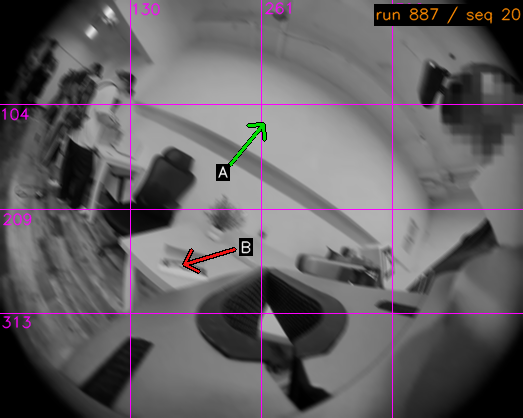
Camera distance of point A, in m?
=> approximately 1.097 m
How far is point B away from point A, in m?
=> approximately 1.299 m
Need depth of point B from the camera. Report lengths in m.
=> approximately 0.353 m
